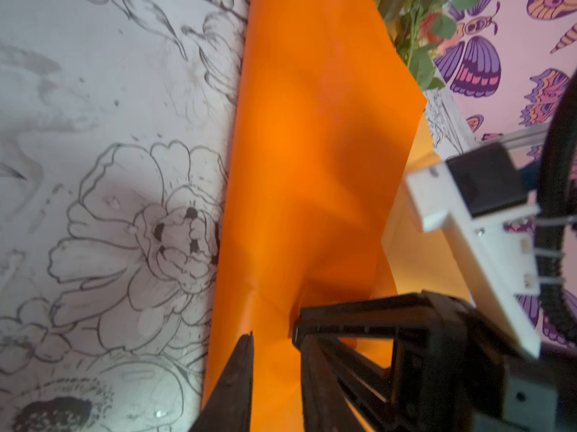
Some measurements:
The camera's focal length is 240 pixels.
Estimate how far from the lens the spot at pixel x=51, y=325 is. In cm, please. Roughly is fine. Roughly 9 cm.
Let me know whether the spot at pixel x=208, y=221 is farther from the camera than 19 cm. Nope
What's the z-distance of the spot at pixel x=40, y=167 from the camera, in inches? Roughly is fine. Close to 4 in.
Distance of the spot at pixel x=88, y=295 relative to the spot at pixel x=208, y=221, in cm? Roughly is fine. I'd say 6 cm.
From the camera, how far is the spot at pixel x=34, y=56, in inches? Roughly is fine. Depth: 4 in.
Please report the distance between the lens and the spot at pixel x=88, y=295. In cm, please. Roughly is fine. Approximately 10 cm.
